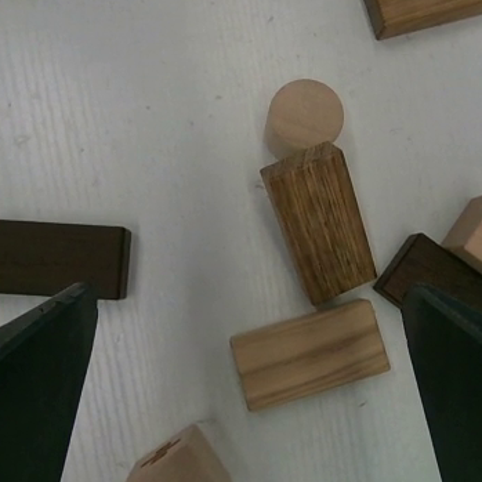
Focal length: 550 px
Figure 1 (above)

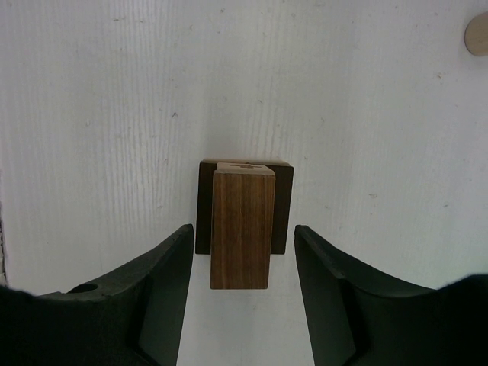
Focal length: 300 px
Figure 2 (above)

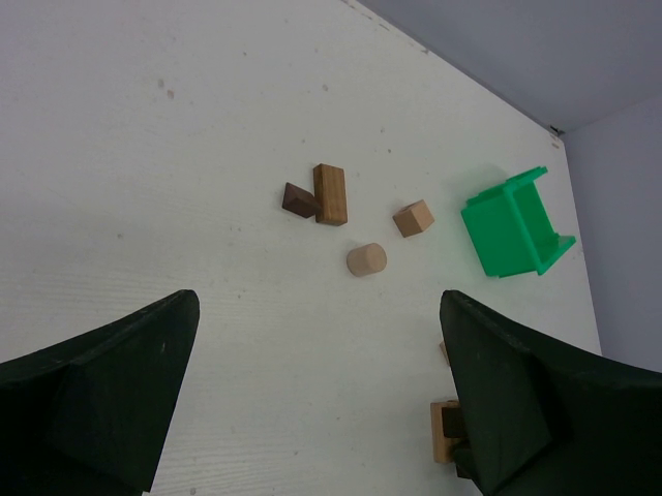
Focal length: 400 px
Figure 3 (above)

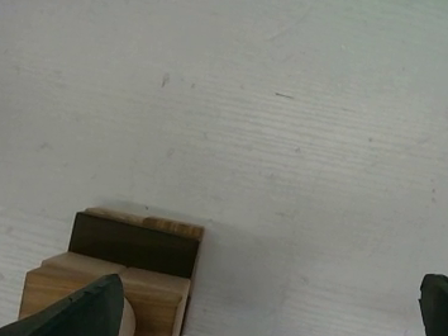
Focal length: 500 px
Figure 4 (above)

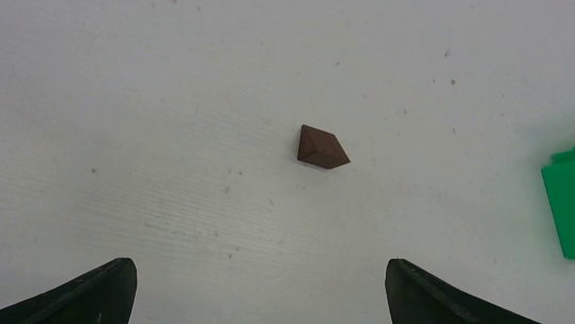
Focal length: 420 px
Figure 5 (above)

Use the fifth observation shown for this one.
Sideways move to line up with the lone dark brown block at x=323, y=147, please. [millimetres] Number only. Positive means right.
41
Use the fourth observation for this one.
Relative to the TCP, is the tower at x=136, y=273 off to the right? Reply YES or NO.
NO
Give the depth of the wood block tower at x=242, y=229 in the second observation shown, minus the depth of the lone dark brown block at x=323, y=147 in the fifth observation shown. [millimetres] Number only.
-156
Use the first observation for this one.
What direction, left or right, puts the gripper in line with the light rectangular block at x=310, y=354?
right
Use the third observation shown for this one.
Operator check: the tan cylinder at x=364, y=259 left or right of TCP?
right
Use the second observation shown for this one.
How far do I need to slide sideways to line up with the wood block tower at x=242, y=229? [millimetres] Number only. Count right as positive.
-2
